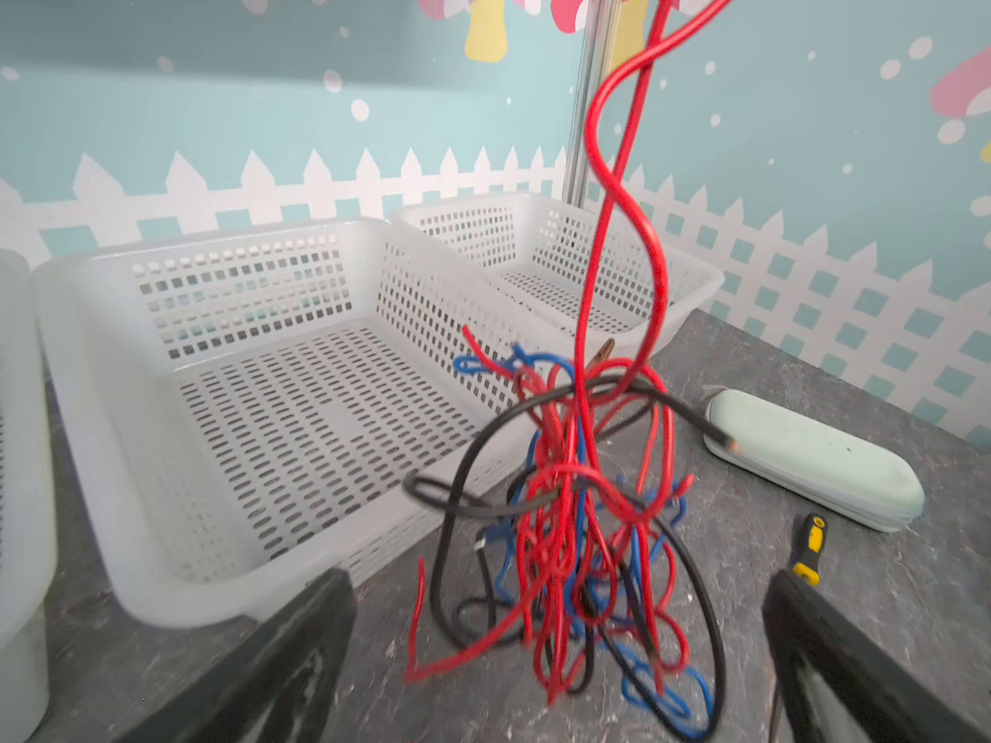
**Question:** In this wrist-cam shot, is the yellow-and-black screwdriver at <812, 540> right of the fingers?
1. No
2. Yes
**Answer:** 2

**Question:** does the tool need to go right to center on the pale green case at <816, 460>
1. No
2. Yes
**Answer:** 2

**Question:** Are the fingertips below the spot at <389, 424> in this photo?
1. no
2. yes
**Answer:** 2

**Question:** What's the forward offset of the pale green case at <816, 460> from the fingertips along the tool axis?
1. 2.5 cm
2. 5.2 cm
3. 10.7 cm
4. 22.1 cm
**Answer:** 4

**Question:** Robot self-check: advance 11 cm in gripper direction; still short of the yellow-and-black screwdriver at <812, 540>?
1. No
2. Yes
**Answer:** 2

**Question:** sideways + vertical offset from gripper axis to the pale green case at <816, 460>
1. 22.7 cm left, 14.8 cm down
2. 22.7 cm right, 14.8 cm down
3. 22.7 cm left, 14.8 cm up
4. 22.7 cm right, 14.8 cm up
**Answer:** 2

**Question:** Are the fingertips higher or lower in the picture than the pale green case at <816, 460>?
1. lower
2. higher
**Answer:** 1

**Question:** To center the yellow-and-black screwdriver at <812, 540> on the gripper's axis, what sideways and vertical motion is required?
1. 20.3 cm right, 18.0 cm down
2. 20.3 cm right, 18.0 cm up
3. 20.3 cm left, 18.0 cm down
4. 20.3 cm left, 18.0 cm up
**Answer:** 1

